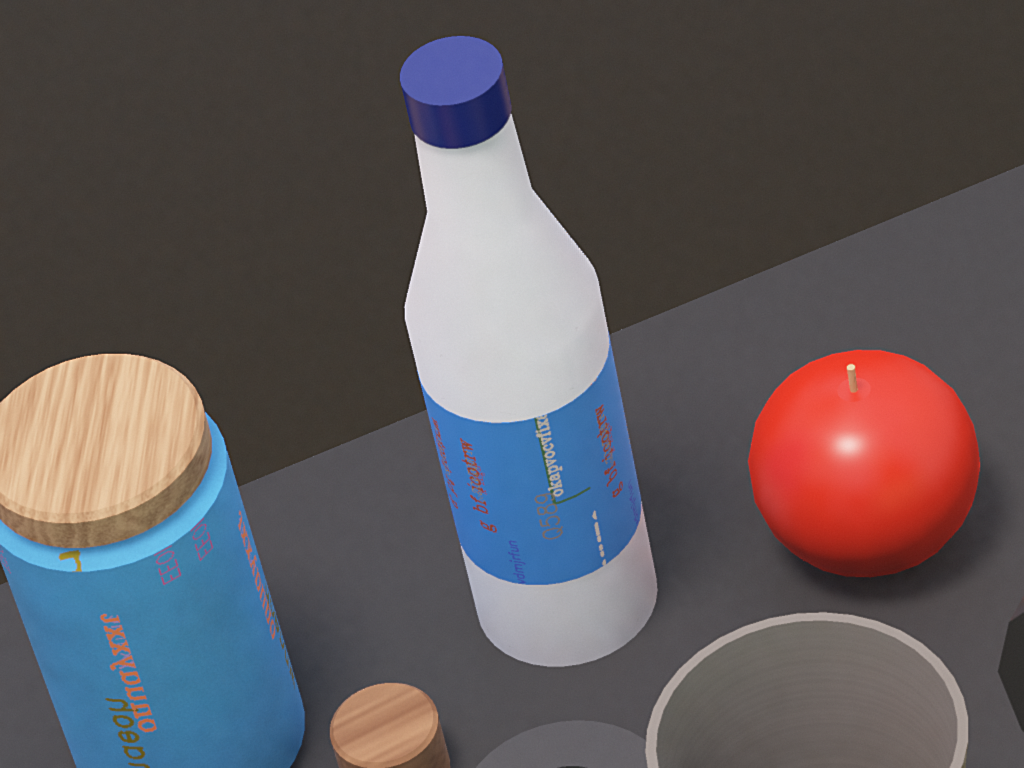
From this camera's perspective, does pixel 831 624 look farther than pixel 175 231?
No

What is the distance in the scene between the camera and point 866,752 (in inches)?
46.66

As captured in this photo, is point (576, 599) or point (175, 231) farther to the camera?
point (175, 231)

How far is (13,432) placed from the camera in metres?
1.191

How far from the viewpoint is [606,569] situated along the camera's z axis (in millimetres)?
1266

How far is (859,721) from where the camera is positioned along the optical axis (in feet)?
3.867

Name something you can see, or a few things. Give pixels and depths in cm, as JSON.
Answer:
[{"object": "cylinder", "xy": [388, 729], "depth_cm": 124.9}, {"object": "jar", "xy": [141, 572], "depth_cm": 117.8}]

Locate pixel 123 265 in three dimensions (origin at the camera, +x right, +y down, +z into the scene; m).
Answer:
(-0.173, -0.053, 1.770)

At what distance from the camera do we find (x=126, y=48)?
1695mm

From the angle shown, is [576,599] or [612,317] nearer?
[576,599]

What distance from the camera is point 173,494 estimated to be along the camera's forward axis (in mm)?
1171

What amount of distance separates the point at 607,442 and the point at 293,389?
0.637 m

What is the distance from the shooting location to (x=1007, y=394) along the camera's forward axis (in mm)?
1344

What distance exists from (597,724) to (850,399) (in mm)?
130

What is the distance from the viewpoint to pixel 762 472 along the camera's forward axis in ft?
4.169

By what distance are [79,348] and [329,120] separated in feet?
0.506

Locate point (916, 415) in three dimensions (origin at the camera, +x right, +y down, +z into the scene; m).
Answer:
(0.128, 0.010, 1.257)

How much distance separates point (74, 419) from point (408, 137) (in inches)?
24.24
